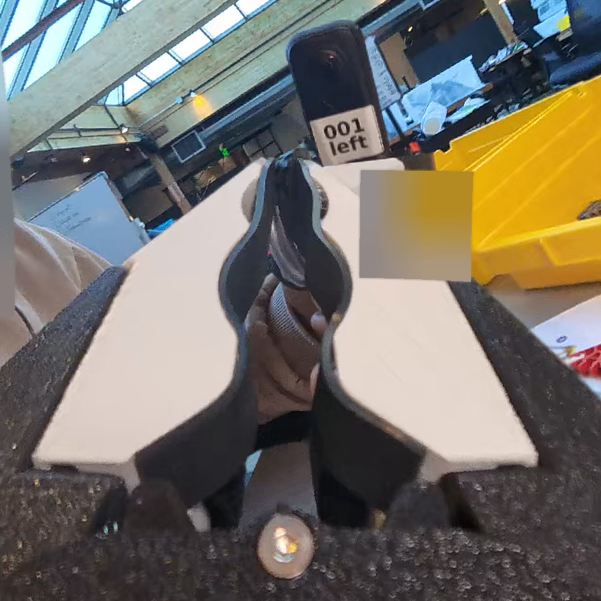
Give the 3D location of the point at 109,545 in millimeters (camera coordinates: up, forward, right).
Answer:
(-23, 56, -19)

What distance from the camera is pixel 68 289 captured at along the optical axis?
0.375 meters

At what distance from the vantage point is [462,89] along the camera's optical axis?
266.7 centimetres

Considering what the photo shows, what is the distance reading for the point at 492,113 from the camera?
255.7cm

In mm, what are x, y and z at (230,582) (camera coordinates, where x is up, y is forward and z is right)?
(-26, 54, -7)

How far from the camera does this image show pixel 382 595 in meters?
0.054

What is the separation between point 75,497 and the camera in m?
0.064

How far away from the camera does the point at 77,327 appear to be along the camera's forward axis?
0.083m

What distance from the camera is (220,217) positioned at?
10.6cm

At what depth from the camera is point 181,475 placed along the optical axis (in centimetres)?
7.2

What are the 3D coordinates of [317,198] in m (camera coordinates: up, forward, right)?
(0.024, 0.113, 0.004)

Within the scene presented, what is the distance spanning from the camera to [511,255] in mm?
394
